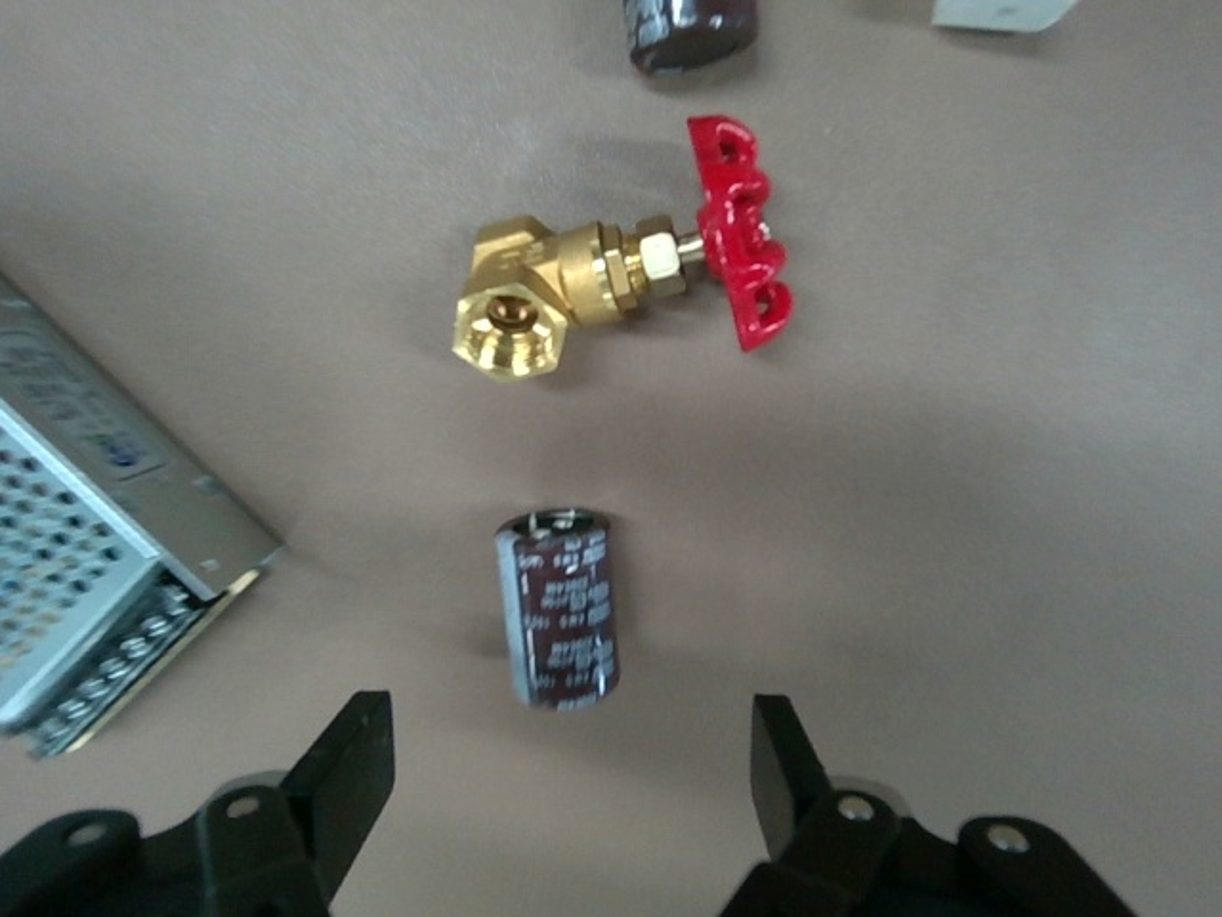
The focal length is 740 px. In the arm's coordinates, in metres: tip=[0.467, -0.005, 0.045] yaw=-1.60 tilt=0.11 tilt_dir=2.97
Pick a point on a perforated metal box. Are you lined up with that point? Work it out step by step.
Perforated metal box: pixel (98, 554)
Going straight down, the gripper lands at: (579, 684)
Gap right in the image ≈ -0.114 m
Gap up in the image ≈ 0.040 m
Image right, in the arm's axes = (cos(yaw), sin(yaw)) = (cos(-1.60), sin(-1.60)) = (-0.029, -1.000)
Image up, in the arm's axes = (-sin(yaw), cos(yaw)) = (1.000, -0.029)
Move = gap right × image right + gap up × image up = -0.114 × (-0.029, -1.000) + 0.040 × (1.000, -0.029) = (0.043, 0.113) m
Target = tip + move = (0.467, -0.005) + (0.043, 0.113) = (0.510, 0.108) m
Distance to move = √(0.043² + 0.113²) = 0.121 m
Lined up (within 0.02 m)? 0.121 ≥ 0.02, so no
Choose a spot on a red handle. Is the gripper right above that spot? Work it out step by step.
Red handle: pixel (732, 224)
Going straight down, the gripper lands at: (579, 684)
Gap right in the image ≈ 0.036 m
Gap up in the image ≈ 0.110 m
Image right, in the arm's axes = (cos(yaw), sin(yaw)) = (cos(-1.60), sin(-1.60)) = (-0.029, -1.000)
Image up, in the arm's axes = (-sin(yaw), cos(yaw)) = (1.000, -0.029)
Move = gap right × image right + gap up × image up = 0.036 × (-0.029, -1.000) + 0.110 × (1.000, -0.029) = (0.109, -0.039) m
Target = tip + move = (0.467, -0.005) + (0.109, -0.039) = (0.576, -0.044) m
Distance to move = √(0.109² + (-0.039)²) = 0.116 m
Lined up (within 0.02 m)? 0.116 ≥ 0.02, so no
